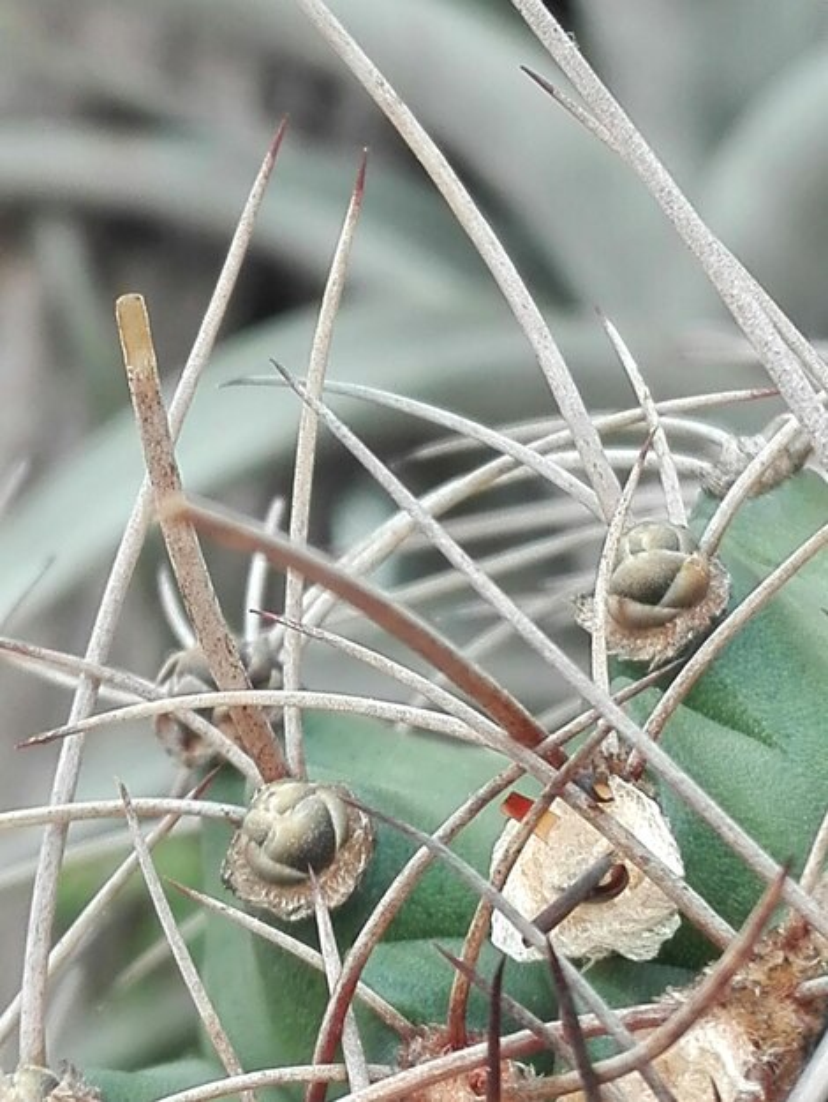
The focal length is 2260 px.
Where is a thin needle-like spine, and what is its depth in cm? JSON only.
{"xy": [104, 638], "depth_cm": 10.2}
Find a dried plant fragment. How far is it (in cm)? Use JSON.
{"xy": [608, 909], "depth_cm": 8.9}
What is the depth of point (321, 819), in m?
0.095
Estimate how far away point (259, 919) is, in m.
0.097
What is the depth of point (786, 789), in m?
0.094
